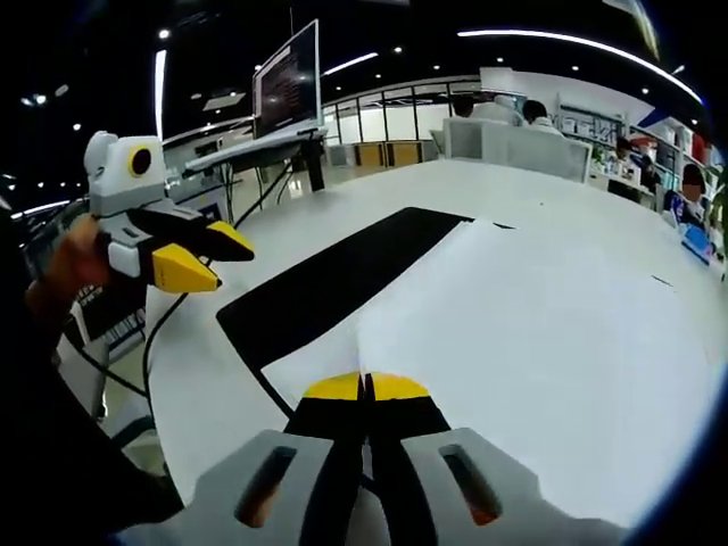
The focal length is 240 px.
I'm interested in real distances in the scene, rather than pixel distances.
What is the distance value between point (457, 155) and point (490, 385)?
1.343 m

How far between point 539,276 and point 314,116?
16.38 inches

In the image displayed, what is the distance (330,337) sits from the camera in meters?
0.153

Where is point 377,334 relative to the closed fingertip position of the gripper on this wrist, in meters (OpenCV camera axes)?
(-0.004, -0.014, 0.022)

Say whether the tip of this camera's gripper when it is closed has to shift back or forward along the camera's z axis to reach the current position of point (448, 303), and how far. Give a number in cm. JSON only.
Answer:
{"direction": "forward", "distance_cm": 3.9}

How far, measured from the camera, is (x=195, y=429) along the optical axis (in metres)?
0.090

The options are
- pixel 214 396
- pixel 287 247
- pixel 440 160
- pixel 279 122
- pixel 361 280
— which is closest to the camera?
pixel 214 396

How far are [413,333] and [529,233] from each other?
22.5cm

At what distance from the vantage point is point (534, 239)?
23.7 centimetres

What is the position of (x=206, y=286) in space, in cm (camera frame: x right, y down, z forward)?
(-9.3, 0.9, 11.8)

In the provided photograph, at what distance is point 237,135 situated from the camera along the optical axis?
4613 millimetres

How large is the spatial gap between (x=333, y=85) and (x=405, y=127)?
208.6cm

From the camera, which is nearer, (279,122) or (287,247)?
(287,247)

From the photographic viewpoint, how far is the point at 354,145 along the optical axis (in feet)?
17.789

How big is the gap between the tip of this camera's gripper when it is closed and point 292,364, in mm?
56

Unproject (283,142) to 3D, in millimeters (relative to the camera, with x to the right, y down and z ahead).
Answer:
(-134, -209, 339)

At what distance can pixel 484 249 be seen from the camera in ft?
0.745

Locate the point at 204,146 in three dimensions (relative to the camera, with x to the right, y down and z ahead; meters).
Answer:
(-3.833, -2.951, 4.200)

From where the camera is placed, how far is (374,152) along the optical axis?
17.563 feet

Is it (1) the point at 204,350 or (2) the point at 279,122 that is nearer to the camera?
(1) the point at 204,350

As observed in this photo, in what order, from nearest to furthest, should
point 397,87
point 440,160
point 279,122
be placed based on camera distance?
1. point 279,122
2. point 440,160
3. point 397,87

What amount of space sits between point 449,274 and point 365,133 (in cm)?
608.2

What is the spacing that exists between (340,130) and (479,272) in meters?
6.355

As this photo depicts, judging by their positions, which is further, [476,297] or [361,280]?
[361,280]

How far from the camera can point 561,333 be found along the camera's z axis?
4.64 inches

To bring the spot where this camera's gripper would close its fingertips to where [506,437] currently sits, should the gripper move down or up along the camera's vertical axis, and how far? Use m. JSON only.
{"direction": "down", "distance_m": 0.022}

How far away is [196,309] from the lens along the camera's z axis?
194 millimetres
